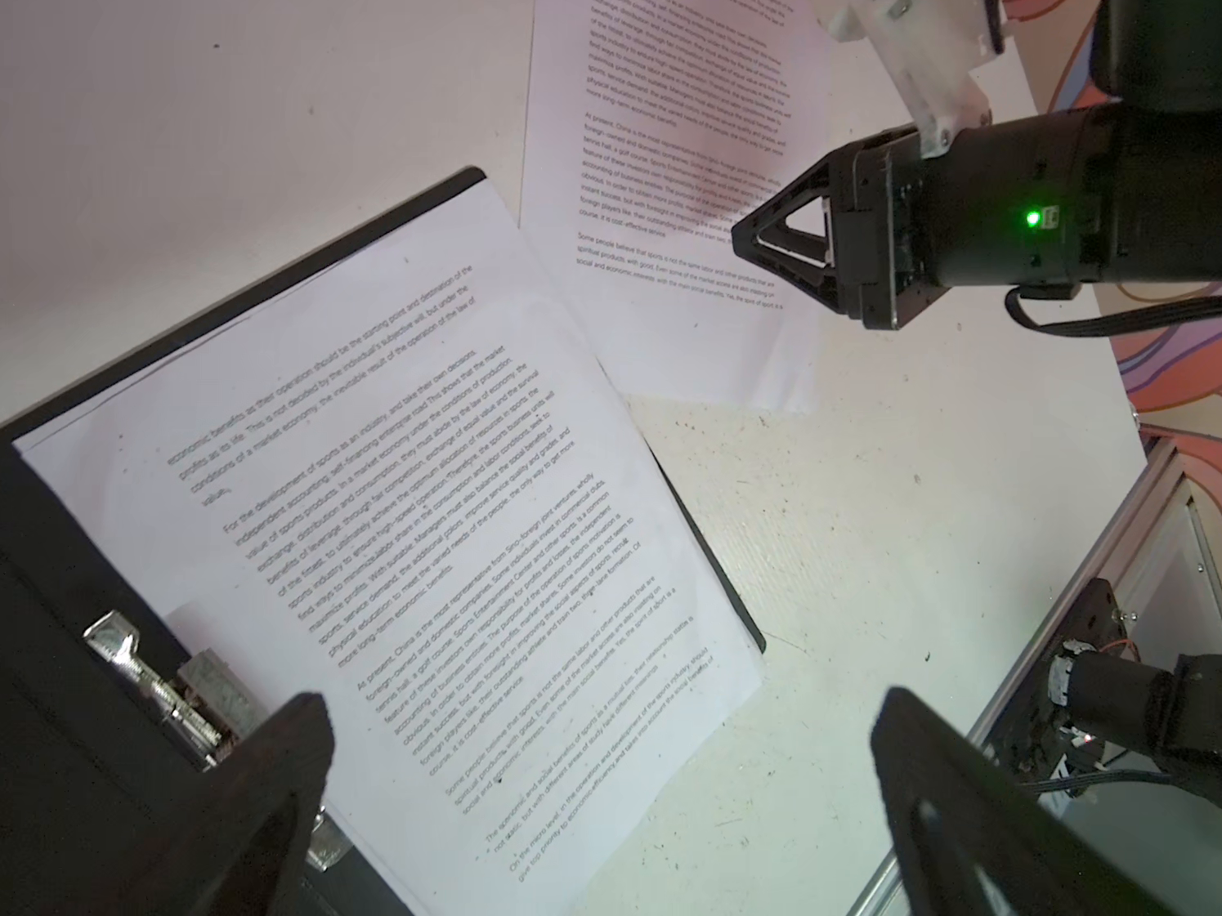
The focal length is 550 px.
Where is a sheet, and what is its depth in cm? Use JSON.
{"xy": [368, 489], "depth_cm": 24.2}
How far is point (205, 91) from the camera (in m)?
0.226
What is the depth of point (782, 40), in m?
0.366
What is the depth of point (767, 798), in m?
0.334
